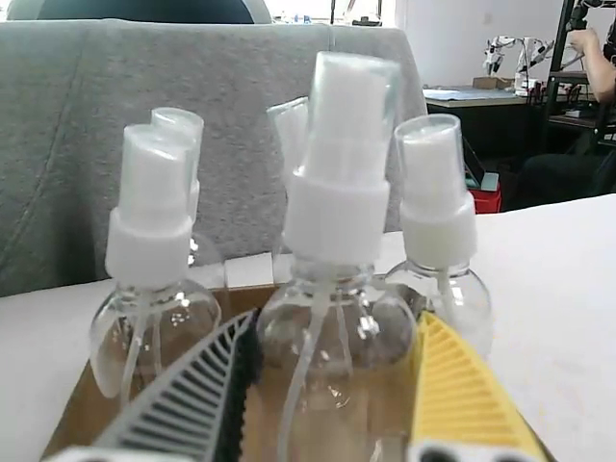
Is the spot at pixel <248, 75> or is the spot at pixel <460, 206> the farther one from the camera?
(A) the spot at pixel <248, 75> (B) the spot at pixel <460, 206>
A
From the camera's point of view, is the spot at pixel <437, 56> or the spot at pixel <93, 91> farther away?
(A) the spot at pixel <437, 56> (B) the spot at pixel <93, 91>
A
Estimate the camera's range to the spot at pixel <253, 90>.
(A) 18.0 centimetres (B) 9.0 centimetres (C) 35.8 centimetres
C
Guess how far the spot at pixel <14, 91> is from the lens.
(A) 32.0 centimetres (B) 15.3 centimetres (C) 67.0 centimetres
A
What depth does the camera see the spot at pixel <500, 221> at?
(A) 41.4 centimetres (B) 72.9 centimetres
A
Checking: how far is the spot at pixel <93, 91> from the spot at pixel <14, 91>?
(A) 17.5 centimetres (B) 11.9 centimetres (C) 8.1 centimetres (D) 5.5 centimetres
D
